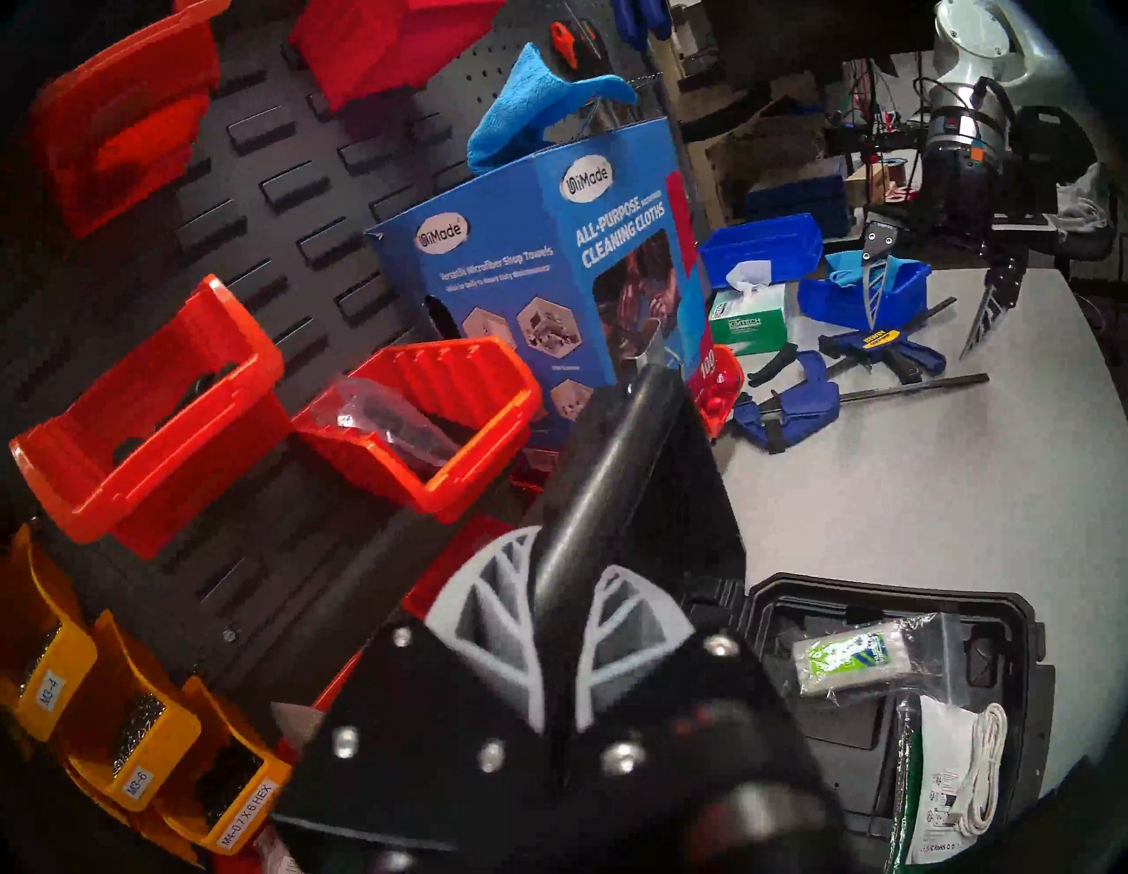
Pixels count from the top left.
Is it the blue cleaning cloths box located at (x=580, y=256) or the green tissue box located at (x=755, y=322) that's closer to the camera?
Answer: the blue cleaning cloths box
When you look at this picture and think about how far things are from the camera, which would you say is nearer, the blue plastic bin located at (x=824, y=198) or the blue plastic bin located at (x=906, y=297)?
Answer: the blue plastic bin located at (x=906, y=297)
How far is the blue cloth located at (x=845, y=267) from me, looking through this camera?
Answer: 63.8 cm
